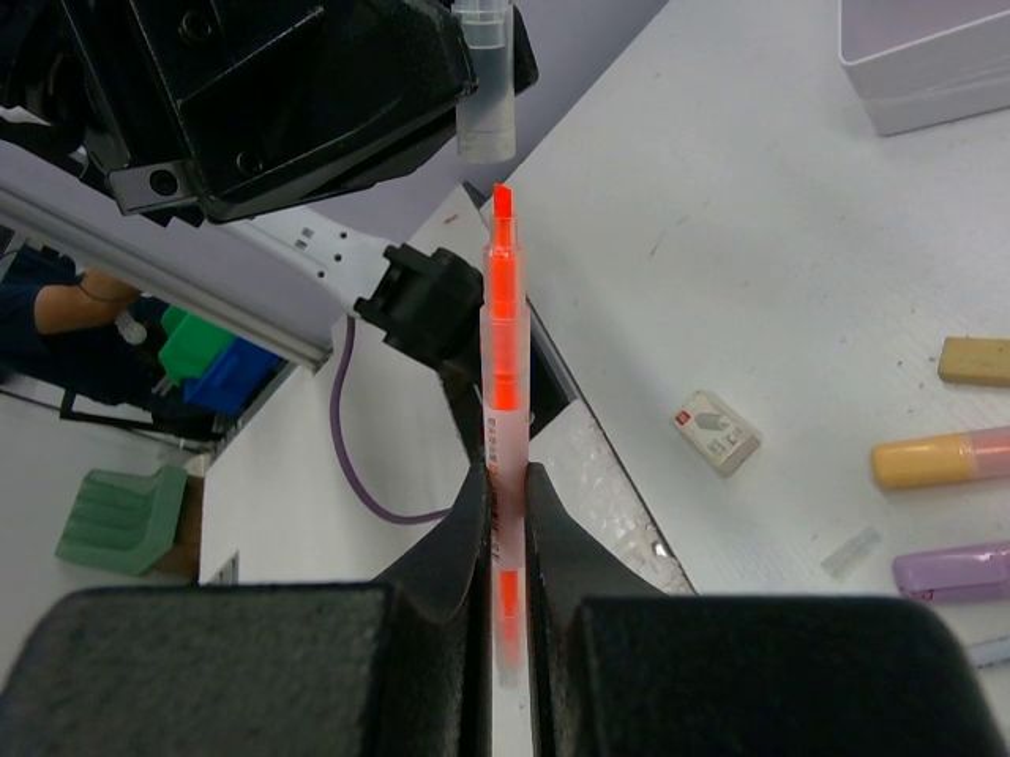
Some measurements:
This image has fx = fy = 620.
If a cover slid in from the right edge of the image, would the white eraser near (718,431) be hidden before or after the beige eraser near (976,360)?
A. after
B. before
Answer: A.
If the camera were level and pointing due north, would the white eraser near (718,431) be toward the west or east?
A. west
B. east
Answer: B.
